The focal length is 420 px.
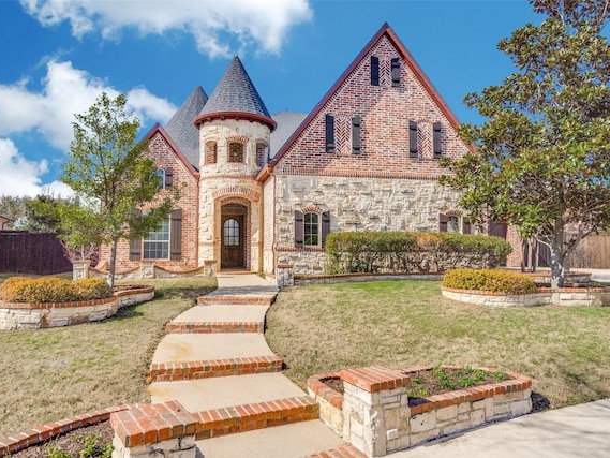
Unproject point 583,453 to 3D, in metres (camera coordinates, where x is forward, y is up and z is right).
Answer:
(4.13, -2.21, 2.75)

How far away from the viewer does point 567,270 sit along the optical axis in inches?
476

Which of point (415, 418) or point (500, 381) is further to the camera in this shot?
point (500, 381)

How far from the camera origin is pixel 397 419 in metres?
4.15

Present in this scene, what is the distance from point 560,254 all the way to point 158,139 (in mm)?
14785

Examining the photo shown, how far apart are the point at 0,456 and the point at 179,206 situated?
1369cm

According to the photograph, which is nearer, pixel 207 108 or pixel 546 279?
pixel 546 279

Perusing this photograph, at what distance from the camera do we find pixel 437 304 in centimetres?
929

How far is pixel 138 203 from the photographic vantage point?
10.7 metres

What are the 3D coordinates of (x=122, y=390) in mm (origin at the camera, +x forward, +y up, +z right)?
(5264, -2057, -2318)

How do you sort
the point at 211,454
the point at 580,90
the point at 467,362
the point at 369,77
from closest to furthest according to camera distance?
the point at 211,454 → the point at 467,362 → the point at 580,90 → the point at 369,77

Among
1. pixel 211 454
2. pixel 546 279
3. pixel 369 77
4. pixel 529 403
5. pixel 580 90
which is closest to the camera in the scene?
pixel 211 454

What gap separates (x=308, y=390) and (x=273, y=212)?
9.65 metres

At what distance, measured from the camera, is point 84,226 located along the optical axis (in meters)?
10.2

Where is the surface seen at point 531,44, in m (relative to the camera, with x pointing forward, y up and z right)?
(10.45, 4.61, 5.65)

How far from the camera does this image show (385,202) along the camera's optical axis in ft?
49.6

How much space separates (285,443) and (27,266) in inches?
857

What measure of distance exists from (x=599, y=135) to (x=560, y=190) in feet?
4.99

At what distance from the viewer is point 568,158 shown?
29.1ft

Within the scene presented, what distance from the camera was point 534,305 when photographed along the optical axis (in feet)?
30.8

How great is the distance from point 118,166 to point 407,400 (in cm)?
911

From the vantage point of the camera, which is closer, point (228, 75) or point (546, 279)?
point (546, 279)

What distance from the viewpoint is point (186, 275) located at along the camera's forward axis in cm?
1563
